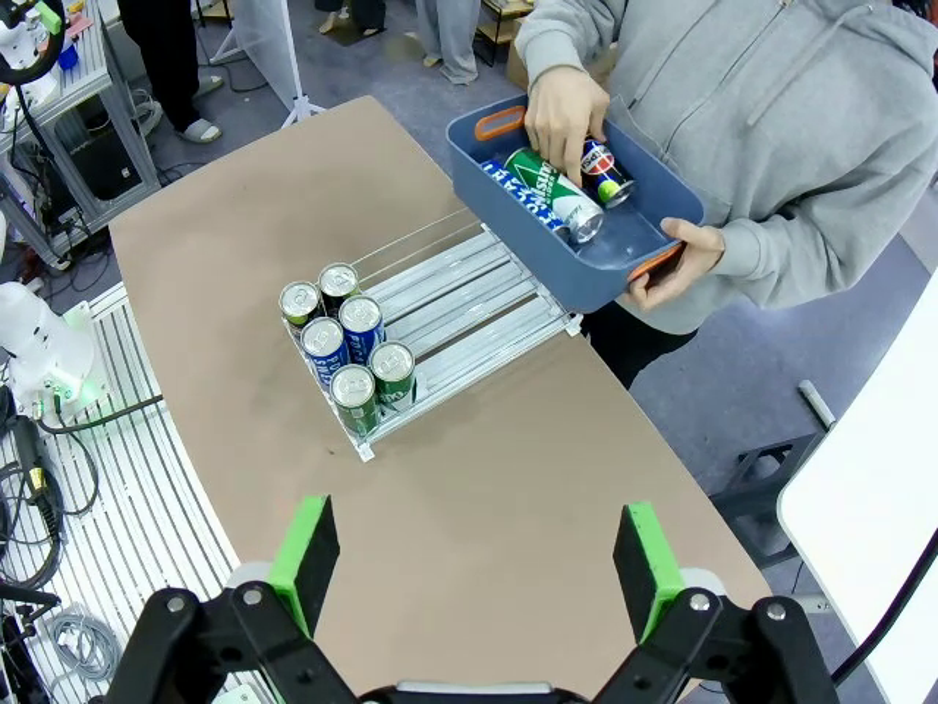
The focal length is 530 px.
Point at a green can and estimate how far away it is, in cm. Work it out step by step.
Pixel: (392, 365)
Edges: (375, 377), (414, 374)
Size in the image = √((414 − 375)² + (377 − 374)²) = 39 px
Actual size ≈ 4.6 cm
Distance = focal length × actual size ÷ size in the image = 530 × 4.6 ÷ 39 = 62.5 cm
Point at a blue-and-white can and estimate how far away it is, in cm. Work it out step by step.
Pixel: (359, 314)
Edges: (345, 335), (383, 324)
Size in the image = √((383 − 345)² + (335 − 324)²) = 40 px
Actual size ≈ 4.8 cm
Distance = focal length × actual size ÷ size in the image = 530 × 4.8 ÷ 40 = 63.6 cm
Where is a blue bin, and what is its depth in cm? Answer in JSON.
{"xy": [584, 279], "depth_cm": 54.3}
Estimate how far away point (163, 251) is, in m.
0.807
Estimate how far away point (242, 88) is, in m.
2.173
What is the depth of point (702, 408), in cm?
176.9
